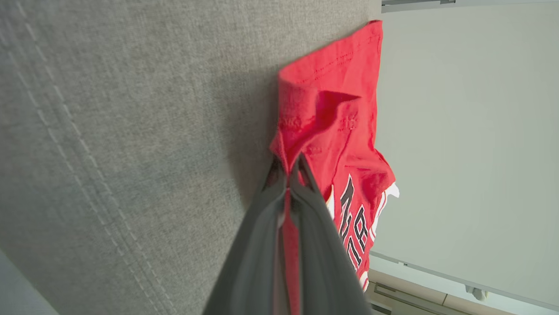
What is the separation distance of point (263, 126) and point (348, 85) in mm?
98

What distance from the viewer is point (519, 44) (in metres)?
0.456

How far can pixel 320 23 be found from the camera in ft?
0.481

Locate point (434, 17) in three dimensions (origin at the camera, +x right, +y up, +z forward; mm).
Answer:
(358, 321, 507)

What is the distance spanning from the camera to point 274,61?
0.399ft

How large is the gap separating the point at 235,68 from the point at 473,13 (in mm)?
637

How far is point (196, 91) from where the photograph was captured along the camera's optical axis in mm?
91

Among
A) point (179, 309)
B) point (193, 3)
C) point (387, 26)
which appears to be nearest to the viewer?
point (193, 3)

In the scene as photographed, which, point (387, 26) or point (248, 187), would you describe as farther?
point (387, 26)

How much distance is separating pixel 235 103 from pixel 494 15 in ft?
2.141

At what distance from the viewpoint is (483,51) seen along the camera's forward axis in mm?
493

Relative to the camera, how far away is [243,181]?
123 mm

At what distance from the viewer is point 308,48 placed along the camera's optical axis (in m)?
0.141

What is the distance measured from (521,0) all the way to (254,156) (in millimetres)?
654

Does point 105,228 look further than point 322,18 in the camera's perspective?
No

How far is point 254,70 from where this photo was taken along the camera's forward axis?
0.112 metres

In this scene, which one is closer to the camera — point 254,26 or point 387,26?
point 254,26

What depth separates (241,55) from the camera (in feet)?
0.341

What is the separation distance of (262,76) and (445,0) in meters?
0.608

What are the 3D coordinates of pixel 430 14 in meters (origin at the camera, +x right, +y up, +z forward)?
(0.350, 0.330, 0.508)

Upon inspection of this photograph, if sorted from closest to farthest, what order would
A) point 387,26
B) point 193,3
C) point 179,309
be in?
point 193,3
point 179,309
point 387,26

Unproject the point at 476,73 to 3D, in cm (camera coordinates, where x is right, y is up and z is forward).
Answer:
(46.1, 19.5, 51.9)
